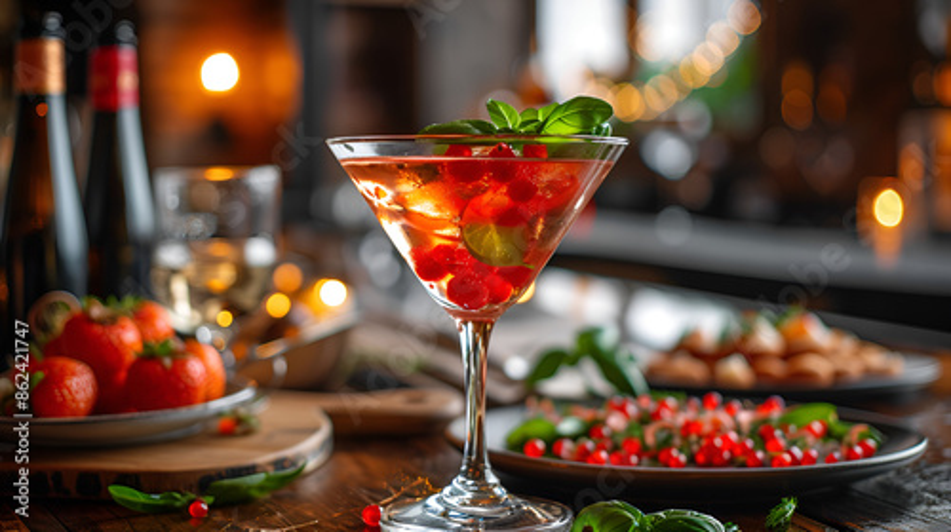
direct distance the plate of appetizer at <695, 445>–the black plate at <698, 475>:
5cm.
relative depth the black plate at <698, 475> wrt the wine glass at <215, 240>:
-34cm.
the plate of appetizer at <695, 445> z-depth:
85cm.
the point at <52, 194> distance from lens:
108cm.
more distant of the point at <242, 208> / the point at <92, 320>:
The point at <242, 208>.
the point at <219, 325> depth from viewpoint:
113cm.
